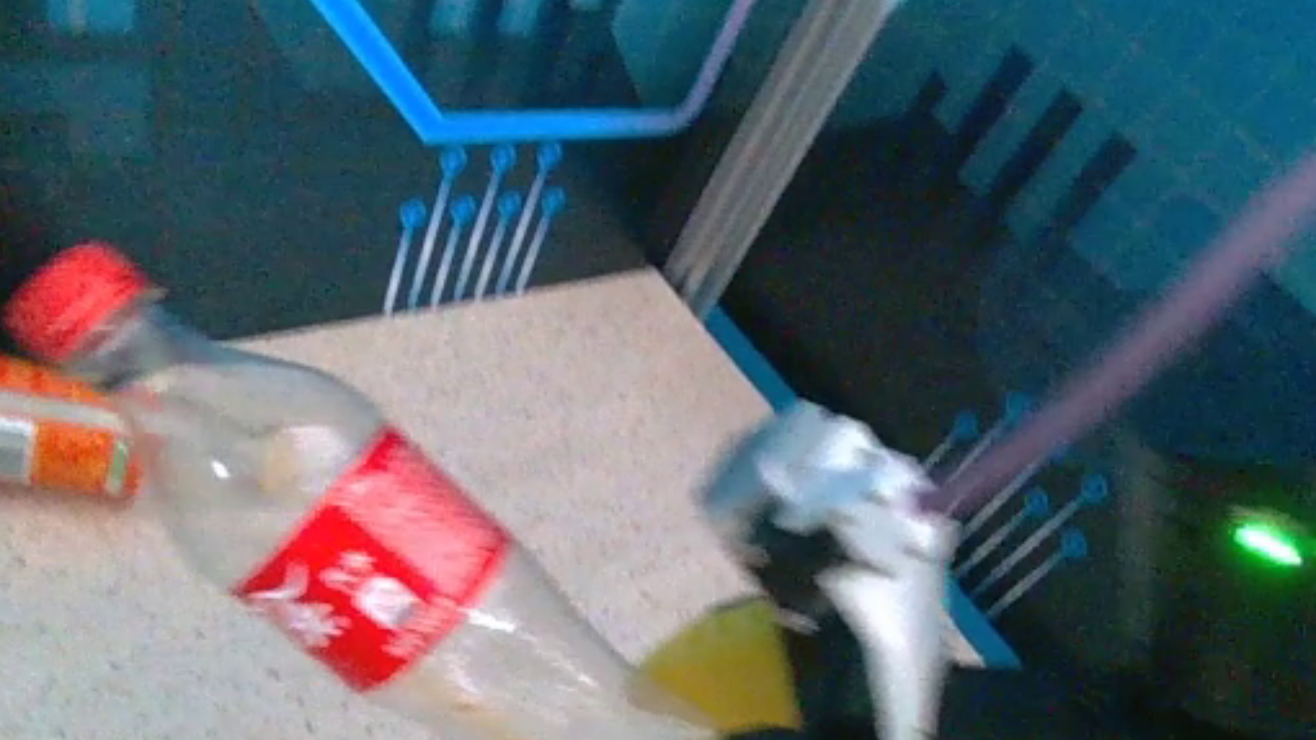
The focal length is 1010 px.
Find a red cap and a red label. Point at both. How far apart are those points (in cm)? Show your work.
Red cap: at (91, 279), depth: about 23.7 cm
Red label: at (396, 553), depth: about 25.0 cm
Difference across the image: about 9.6 cm
Depth difference = 25.0 - 23.7 = 1.3 cm
Distance = sqrt(difference across the image^2 + depth difference^2) = sqrt(9.6^2 + 1.3^2) = 9.7 cm
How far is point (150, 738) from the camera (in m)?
0.453
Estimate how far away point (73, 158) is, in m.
0.466
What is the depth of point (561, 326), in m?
0.752
